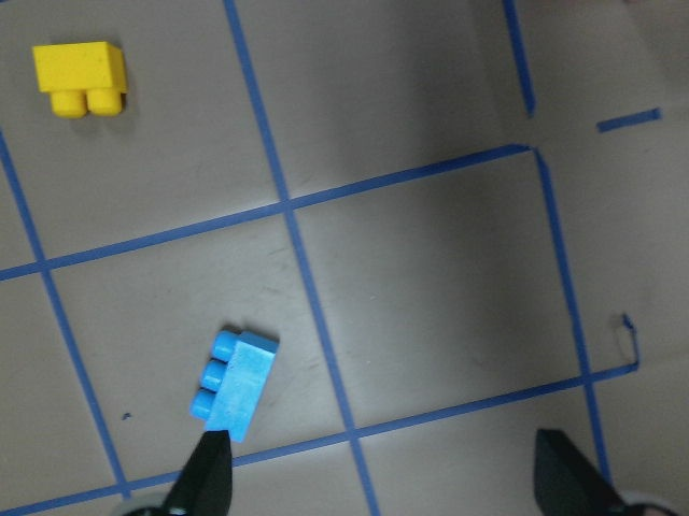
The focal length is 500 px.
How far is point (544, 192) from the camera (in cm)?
46.6
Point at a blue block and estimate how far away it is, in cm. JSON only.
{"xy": [233, 378], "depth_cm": 45.7}
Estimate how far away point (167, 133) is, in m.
0.456
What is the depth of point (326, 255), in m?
0.474
